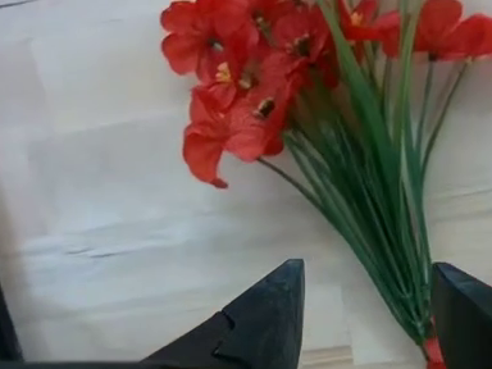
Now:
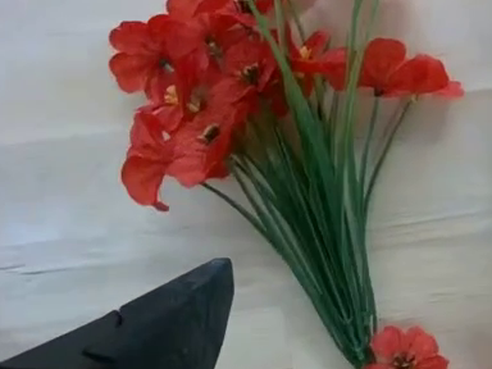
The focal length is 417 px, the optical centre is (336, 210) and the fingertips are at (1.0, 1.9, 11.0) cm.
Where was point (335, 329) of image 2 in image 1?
[394, 305]
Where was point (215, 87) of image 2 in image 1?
[266, 62]
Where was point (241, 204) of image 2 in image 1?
[298, 180]
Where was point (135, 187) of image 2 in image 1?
[195, 164]
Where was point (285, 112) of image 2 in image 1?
[337, 83]
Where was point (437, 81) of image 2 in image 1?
out of view
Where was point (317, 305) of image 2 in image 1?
[376, 281]
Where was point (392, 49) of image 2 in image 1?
[447, 9]
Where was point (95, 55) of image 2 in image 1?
[148, 38]
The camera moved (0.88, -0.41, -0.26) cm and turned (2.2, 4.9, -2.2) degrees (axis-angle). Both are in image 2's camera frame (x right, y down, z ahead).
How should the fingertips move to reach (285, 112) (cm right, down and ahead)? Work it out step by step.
Same point in image 1: (337, 83)
Lens distortion: small
Corrected for the turn = (337, 83) rotated by (-2.2, -4.9, 2.2) degrees = (306, 99)
Parallax in x = 306 - 285 = 21 px
Pixels from centre = 306 - 336 = -30 px
Depth = (focal length * move right - pixels from centre * move ahead) / parallax = (417 * 0.88 - (-30) * (-0.26)) / 21 = (366.96 - 7.8) / 21 = 359.16 / 21 = 17.1 cm
Right of the camera = (x - centre x) * depth / focal length = (285 - 336) * 17.1 / 417 = -2.1 cm
Down from the camera = (y - centre y) * depth / focal length = (112 - 210) * 17.1 / 417 = -4.0 cm
From the fingertips = (right, down, depth) - fingertips = (-2.1, -4.0, 17.1) - (1.0, 1.9, 11.0) = (-3.1, -5.9, 6.1) cm
Between the fingers? no
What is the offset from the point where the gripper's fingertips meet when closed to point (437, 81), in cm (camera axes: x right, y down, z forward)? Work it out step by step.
Same point in image 1: out of view, so can't triangulate
Depth ≈ 16.7 cm
Right of the camera = (x - centre x) * depth / focal length = (437 - 336) * 16.7 / 417 = 4.0 cm
Down from the camera = (y - centre y) * depth / focal length = (81 - 210) * 16.7 / 417 = -5.2 cm
From the fingertips = (right, down, depth) - fingertips = (4.0, -5.2, 16.7) - (1.0, 1.9, 11.0) = (3.0, -7.1, 5.7) cm
Between the fingers? no
